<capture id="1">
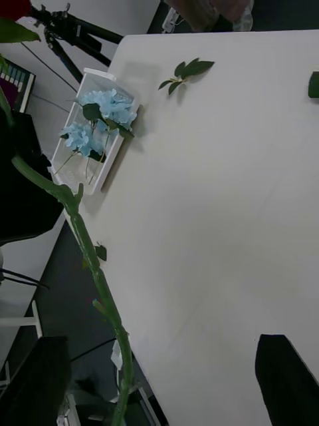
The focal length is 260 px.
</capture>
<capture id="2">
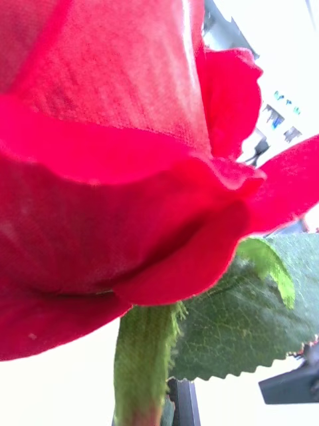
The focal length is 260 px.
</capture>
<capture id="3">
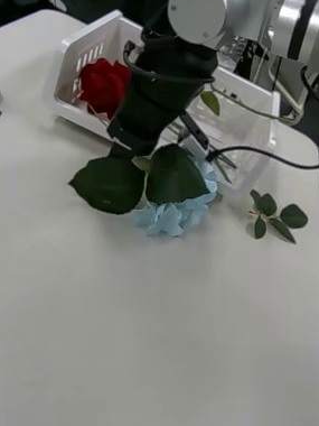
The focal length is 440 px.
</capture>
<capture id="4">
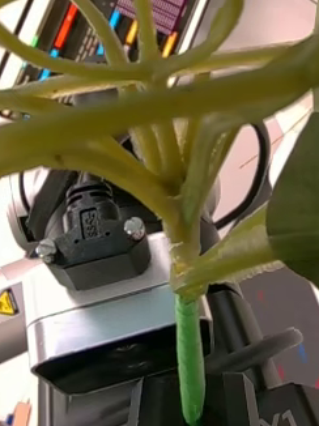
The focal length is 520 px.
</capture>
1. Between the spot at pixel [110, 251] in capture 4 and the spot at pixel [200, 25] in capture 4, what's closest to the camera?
The nearer one is the spot at pixel [110, 251] in capture 4.
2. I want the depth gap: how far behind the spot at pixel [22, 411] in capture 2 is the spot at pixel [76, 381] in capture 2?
I'd say 7.2 cm.
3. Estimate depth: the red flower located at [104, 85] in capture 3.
About 70.2 cm.
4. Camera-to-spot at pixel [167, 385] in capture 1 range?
About 51.1 cm.
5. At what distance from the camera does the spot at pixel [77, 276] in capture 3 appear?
Estimated at 52.0 cm.
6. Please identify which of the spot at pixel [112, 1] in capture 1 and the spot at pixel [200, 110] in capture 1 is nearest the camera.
The spot at pixel [200, 110] in capture 1 is closer.
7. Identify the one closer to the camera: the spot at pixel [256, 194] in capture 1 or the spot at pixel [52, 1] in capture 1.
The spot at pixel [256, 194] in capture 1 is closest.
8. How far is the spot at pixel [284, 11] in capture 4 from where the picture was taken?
226.6 cm.
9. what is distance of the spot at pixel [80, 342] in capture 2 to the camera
It's about 47.3 cm away.
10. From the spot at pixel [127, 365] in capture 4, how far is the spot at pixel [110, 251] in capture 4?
About 4.5 cm apart.
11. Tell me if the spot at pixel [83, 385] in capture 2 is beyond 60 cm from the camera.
No
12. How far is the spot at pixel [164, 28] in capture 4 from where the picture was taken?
The depth is 198.5 cm.
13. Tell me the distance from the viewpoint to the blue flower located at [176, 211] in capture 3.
That's 60.2 cm.
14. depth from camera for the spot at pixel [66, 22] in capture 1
102.5 cm, roughly.
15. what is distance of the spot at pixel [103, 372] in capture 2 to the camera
Close to 46.4 cm.
